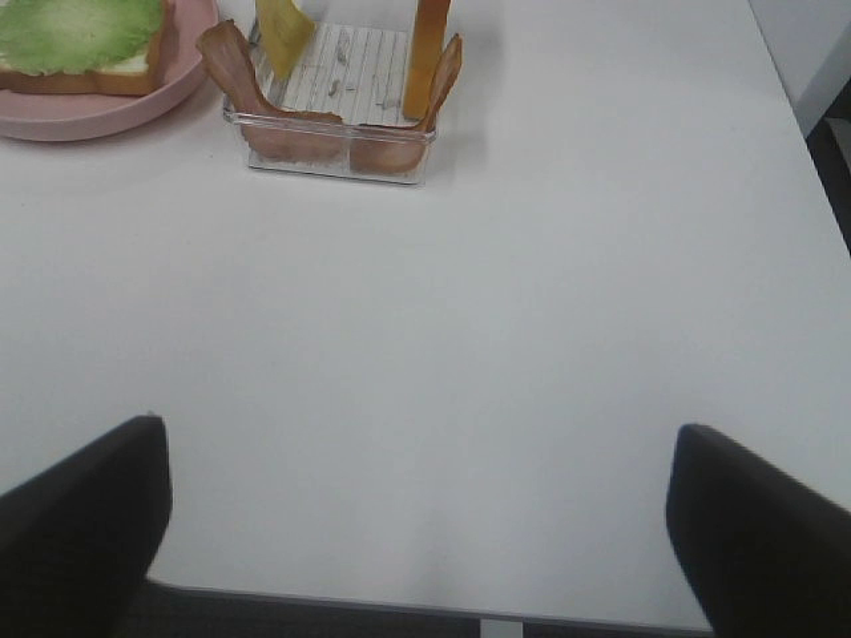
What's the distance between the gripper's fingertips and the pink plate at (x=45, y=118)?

The fingertips are 0.401 m from the pink plate at (x=45, y=118).

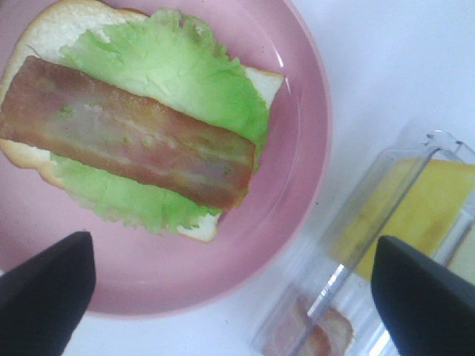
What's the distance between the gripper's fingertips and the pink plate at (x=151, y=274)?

The fingertips are 0.129 m from the pink plate at (x=151, y=274).

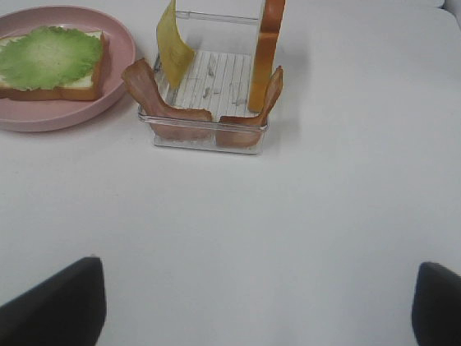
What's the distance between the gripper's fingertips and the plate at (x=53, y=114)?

The fingertips are 0.419 m from the plate at (x=53, y=114).

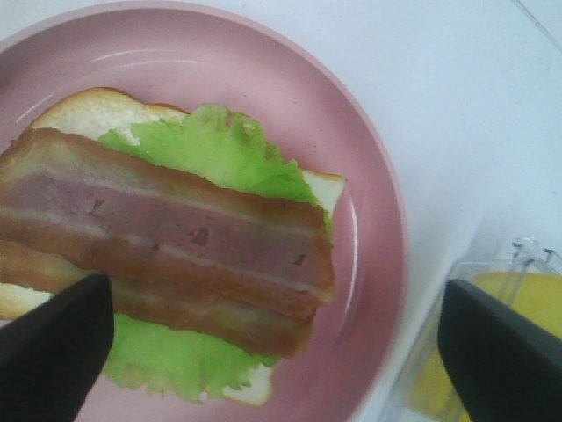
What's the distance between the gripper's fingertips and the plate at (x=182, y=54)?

The fingertips are 0.128 m from the plate at (x=182, y=54).

